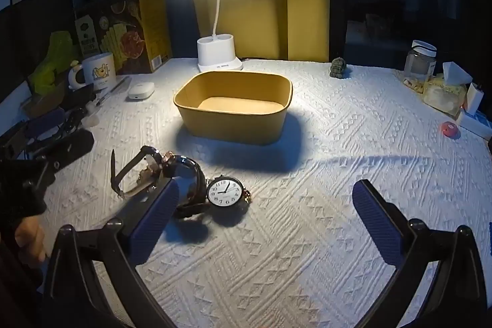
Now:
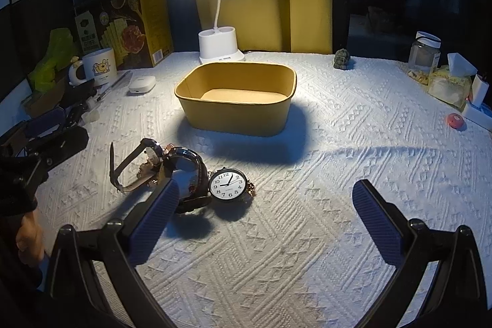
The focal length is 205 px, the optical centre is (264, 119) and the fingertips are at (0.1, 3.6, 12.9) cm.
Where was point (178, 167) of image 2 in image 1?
[177, 174]
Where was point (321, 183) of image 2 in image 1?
[315, 191]
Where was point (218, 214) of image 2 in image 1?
[215, 220]
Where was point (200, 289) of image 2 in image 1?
[199, 291]
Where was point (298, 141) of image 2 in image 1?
[293, 149]
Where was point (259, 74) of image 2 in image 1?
[256, 83]
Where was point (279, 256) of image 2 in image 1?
[274, 261]
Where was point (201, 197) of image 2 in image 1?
[199, 204]
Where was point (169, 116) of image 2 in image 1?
[168, 123]
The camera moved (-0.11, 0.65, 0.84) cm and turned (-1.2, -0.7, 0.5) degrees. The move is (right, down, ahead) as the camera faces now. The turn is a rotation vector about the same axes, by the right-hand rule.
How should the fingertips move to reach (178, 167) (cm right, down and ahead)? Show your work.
Same point in image 1: (177, 174)
Lens distortion: small
Without the rotation = (177, 174) rotated by (1.2, 0.7, -0.5) degrees = (181, 170)
Disparity in x = 181 - 178 = 3 px, too small to triangulate
Depth by eye ≈ 21.8 cm
Right of the camera ≈ -10.0 cm
Down from the camera ≈ 5.5 cm
Offset = (right, down, depth) - fingertips = (-10.0, 5.5, 21.8) - (0.1, 3.6, 12.9) = (-10.1, 1.9, 8.9) cm
Between the fingers? no
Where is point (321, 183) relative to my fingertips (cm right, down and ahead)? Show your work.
Same point in image 1: (315, 191)
Lens distortion: small
Without the rotation = (315, 191) rotated by (1.2, 0.7, -0.5) degrees = (318, 186)
Disparity in x = 318 - 321 = -3 px, too small to triangulate
Depth by eye ≈ 20.5 cm
Right of the camera ≈ 6.1 cm
Down from the camera ≈ 6.9 cm
Offset = (right, down, depth) - fingertips = (6.1, 6.9, 20.5) - (0.1, 3.6, 12.9) = (6.0, 3.3, 7.6) cm
Between the fingers? no
